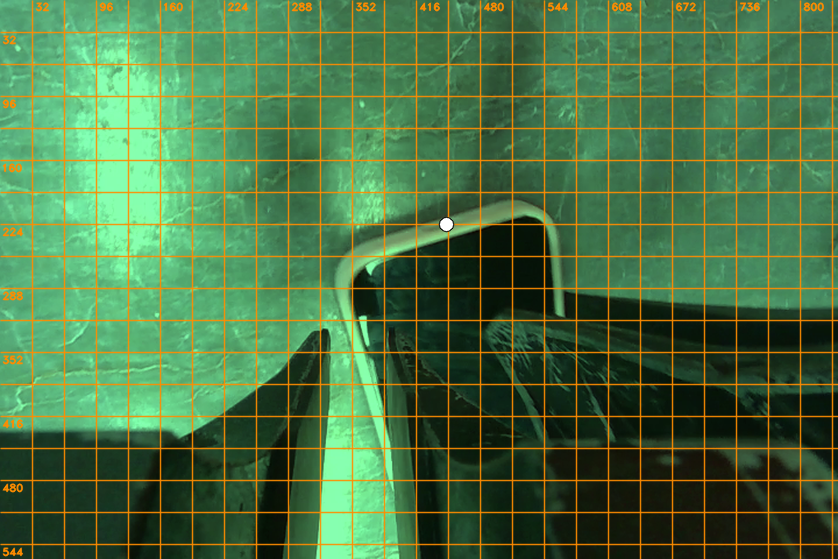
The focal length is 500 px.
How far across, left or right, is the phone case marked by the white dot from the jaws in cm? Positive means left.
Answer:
-2.9
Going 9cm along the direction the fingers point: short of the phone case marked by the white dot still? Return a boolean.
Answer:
false
